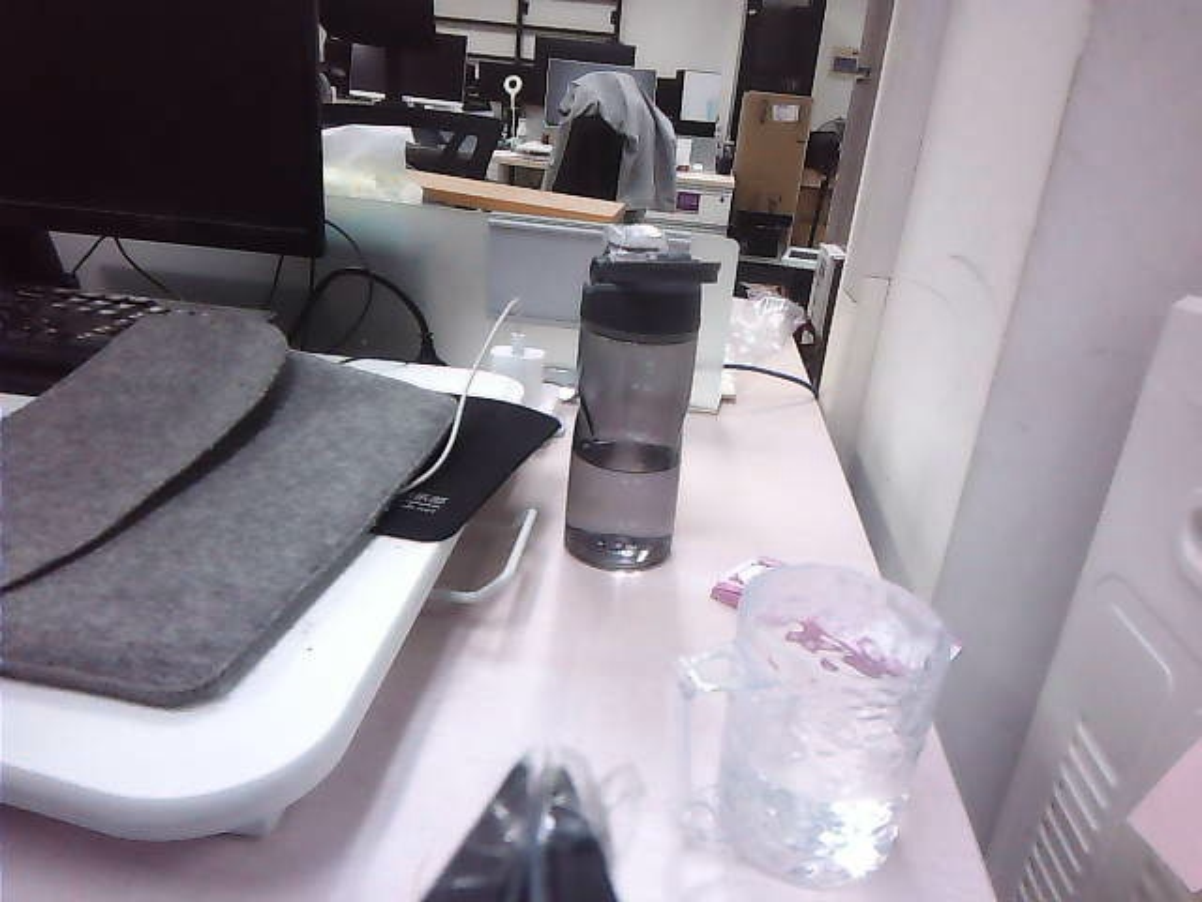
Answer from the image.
Operator: Estimate the distance between the camera and the monitor.
A. 1.25 meters
B. 0.83 meters
C. 0.55 meters
Robot: C.
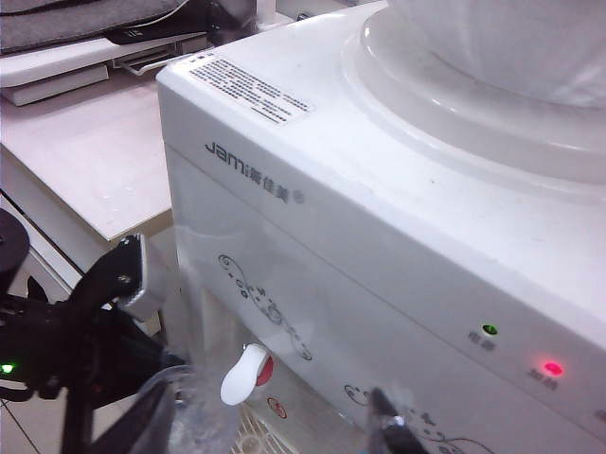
Operator: Estimate the distance between the camera and the white vertical switch.
A. 0.28 meters
B. 0.14 meters
C. 0.58 meters
Robot: A.
